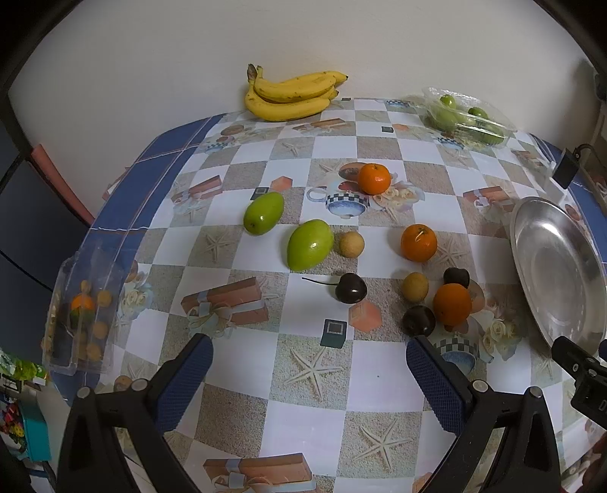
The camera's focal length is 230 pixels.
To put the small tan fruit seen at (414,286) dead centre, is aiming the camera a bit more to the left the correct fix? no
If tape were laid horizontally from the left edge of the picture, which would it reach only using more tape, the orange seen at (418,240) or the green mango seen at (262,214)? the orange
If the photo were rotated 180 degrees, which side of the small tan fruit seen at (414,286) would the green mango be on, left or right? right
